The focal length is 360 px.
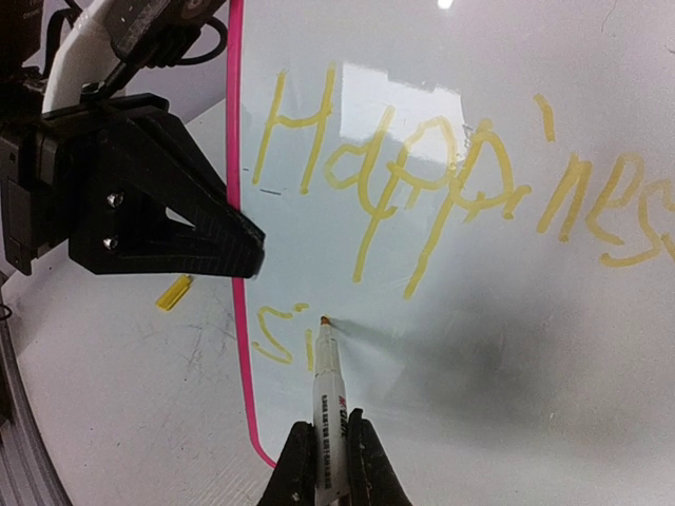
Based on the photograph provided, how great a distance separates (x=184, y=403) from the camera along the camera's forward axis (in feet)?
0.878

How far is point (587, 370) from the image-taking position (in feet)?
0.343

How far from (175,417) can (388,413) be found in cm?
20.0

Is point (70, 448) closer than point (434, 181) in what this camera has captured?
No

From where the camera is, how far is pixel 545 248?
10.0 centimetres

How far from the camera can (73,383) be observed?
0.953 ft

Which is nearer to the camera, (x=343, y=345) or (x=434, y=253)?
(x=434, y=253)

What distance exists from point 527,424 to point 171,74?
0.636 meters

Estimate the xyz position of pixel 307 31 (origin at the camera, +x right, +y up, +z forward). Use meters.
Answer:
(-0.008, 0.076, 0.108)

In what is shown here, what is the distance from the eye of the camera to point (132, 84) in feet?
1.535

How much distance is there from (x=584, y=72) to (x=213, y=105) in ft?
2.027

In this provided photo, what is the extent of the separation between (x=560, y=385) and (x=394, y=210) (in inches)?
3.58

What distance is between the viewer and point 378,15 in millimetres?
99

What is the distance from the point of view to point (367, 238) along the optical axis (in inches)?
4.95

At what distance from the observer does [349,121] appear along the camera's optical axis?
11.4 cm

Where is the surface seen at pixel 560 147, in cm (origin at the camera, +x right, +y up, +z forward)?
(6.7, 3.1, 8.8)

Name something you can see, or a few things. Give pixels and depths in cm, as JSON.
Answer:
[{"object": "white marker", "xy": [325, 392], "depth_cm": 10.3}, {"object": "board", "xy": [506, 348], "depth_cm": 11.6}]
